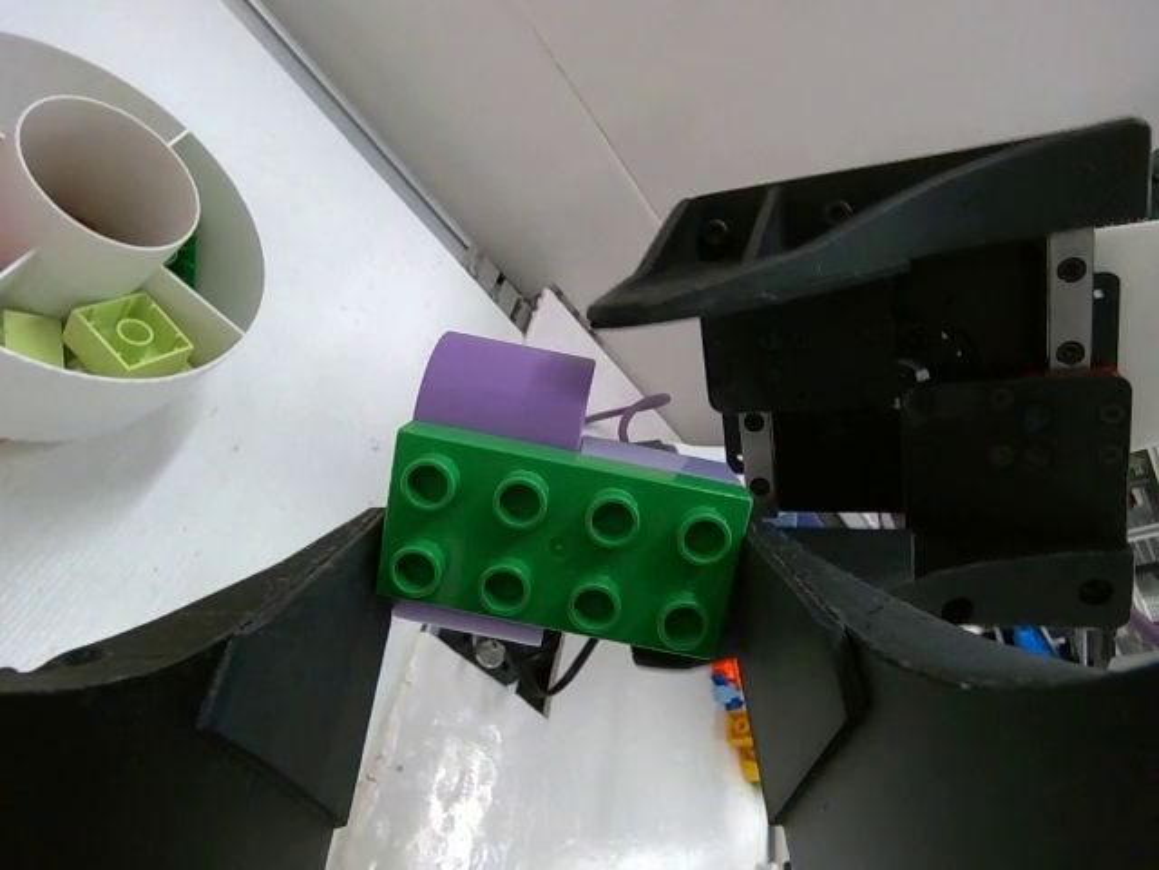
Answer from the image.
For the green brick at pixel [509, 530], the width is 1.3 inches.
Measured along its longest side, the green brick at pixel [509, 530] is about 2.5 inches.
